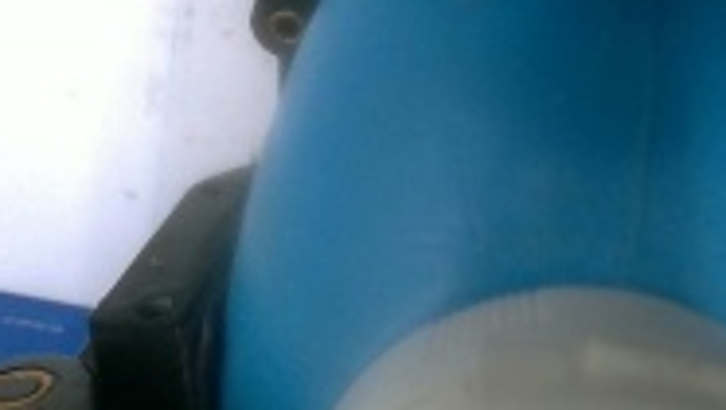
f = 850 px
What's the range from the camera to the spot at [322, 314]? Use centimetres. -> 7 centimetres
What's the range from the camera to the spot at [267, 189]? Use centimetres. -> 7 centimetres
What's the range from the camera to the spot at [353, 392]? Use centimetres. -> 6 centimetres
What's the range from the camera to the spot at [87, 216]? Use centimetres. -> 37 centimetres
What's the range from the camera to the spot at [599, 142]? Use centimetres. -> 6 centimetres
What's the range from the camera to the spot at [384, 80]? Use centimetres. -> 7 centimetres
